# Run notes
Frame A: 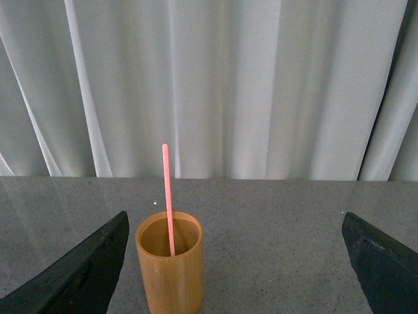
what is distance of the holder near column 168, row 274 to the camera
28.9 centimetres.
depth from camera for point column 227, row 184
62.5 centimetres.
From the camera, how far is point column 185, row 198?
58.0 centimetres.
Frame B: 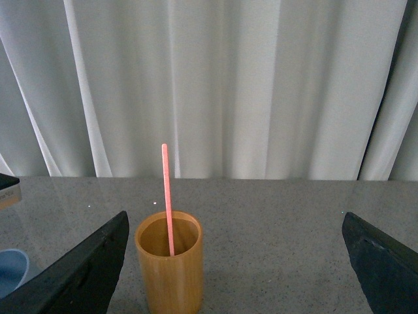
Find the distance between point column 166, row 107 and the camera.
58.8 centimetres.
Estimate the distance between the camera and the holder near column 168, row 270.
28.6 centimetres.
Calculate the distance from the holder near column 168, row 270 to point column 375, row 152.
55.4 centimetres.
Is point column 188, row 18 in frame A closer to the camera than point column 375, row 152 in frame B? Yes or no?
Yes.
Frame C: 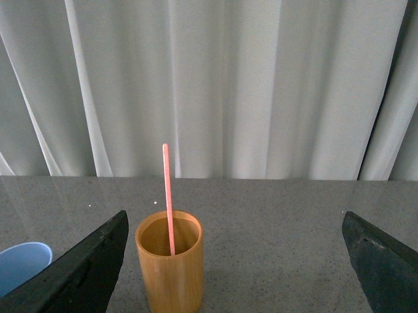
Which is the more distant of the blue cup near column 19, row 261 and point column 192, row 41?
Point column 192, row 41.
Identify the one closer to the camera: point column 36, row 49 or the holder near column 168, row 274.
The holder near column 168, row 274.
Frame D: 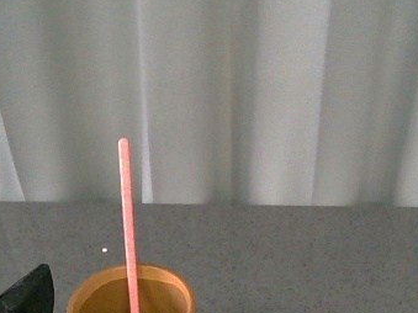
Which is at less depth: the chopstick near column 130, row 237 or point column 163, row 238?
The chopstick near column 130, row 237.
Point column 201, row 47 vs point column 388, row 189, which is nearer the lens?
Point column 201, row 47.
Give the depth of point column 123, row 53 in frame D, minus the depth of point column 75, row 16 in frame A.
13.5 centimetres.
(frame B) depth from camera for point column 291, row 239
47.3 centimetres.
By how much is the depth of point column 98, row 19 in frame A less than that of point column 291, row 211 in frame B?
7.1 centimetres.
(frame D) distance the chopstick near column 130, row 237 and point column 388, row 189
43.2 centimetres.
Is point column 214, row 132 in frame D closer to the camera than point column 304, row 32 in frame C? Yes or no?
No.
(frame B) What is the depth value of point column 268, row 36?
47.3 centimetres.
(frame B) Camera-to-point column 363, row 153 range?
61.1 centimetres.
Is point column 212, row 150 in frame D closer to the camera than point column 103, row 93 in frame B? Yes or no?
No.
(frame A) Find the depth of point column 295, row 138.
59.9 centimetres.
